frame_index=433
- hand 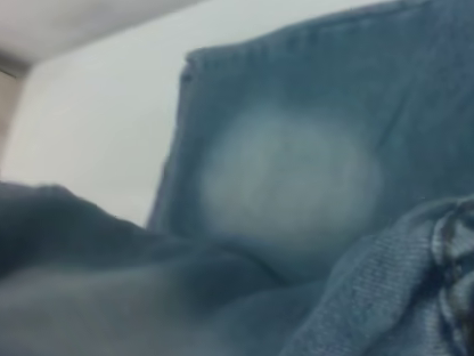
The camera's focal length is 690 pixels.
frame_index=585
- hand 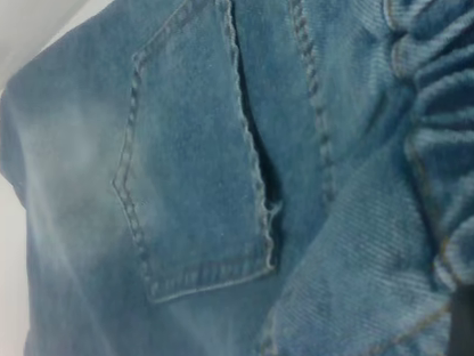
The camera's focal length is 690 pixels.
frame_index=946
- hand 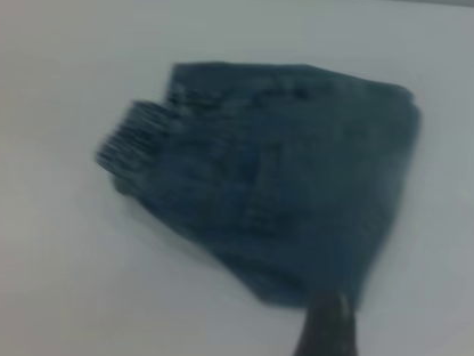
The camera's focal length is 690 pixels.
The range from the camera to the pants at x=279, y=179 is 62.7 cm.
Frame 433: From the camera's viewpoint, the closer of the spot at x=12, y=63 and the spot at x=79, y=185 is the spot at x=79, y=185.
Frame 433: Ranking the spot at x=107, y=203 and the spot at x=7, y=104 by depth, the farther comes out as the spot at x=7, y=104.
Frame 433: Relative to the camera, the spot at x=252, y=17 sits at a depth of 60.1 cm.
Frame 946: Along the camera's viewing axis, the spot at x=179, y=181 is 63.6 cm out.
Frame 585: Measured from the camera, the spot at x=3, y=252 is 72.9 cm away.
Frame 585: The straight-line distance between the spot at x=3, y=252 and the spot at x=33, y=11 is 25.0 cm.
